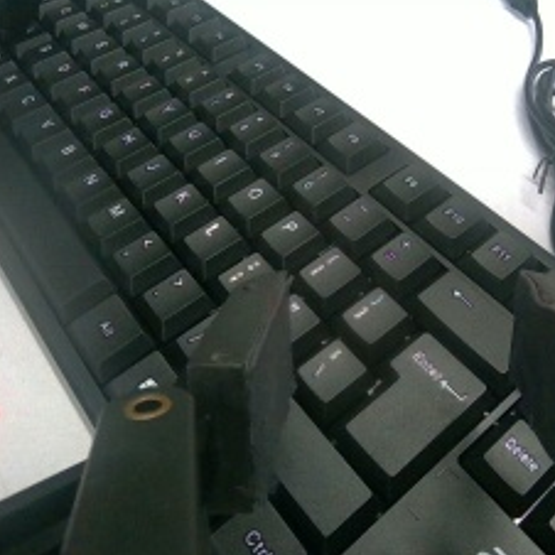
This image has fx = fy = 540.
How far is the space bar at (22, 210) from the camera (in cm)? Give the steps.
Real span ≈ 1.6 cm
Edge pixels: (4, 223), (47, 194)
Span in the image = √((47 − 4)² + (223 − 194)²) = 52 px
Distance = focal length × real span ÷ span in the image = 540 × 1.6 ÷ 52 = 16.6 cm
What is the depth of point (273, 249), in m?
0.158
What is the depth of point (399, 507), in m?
0.121
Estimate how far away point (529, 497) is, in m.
0.119
